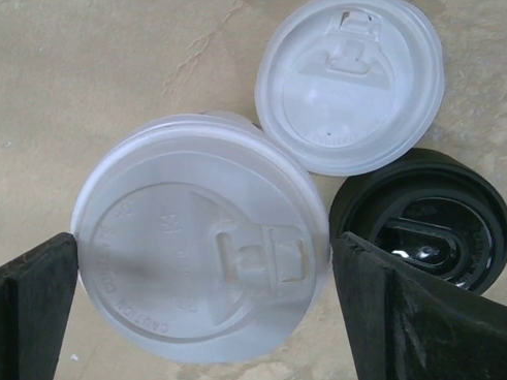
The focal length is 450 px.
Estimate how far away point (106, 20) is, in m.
0.233
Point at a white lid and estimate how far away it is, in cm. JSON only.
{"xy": [351, 70], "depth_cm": 23.1}
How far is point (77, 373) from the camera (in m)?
0.317
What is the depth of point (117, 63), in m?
0.241
